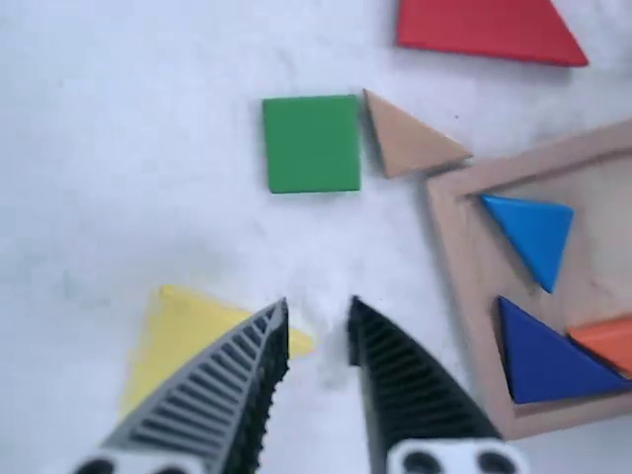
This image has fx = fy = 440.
The point at x=411, y=282 nearer to the lens than the point at x=551, y=46? Format: JSON
Answer: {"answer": false}
How far back from the lens is the yellow triangle at x=183, y=341 (inches)? Format: JSON
Answer: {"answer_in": 7.6}
In this picture, how far from the camera is the point at x=447, y=181 (inches)? Format: JSON
Answer: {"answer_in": 6.8}
Which object lies further away from the lens, the point at x=520, y=432 or the point at x=275, y=39? Format: JSON
Answer: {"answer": "point at x=520, y=432"}
What's the z-distance of the point at x=60, y=420 from the camera (inches)? Format: JSON
Answer: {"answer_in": 8.5}
Tell me how far it is between the point at x=520, y=432 and the point at x=60, y=420. Give it in inches. Format: JSON
Answer: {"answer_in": 8.5}
